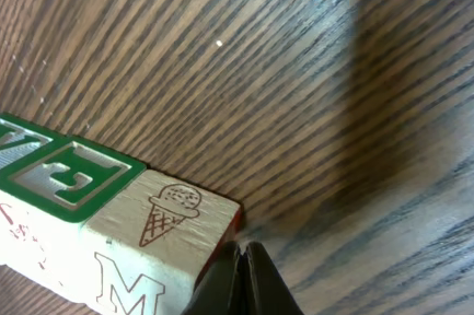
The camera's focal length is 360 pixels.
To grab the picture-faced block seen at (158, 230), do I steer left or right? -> Relative to my fingers, the picture-faced block seen at (158, 230) is on my left.
